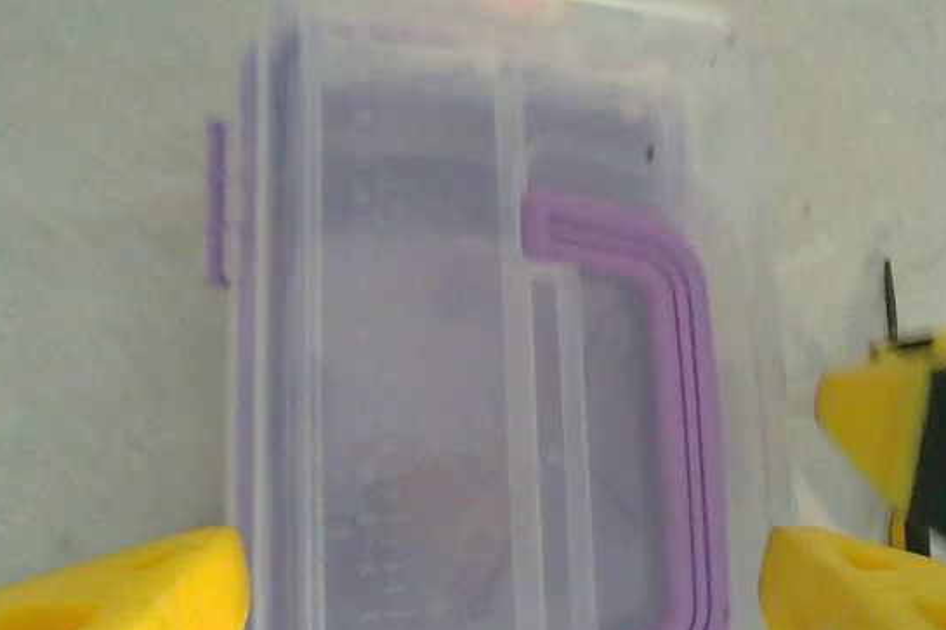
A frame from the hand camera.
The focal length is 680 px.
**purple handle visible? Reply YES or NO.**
YES

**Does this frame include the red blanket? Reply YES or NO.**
NO

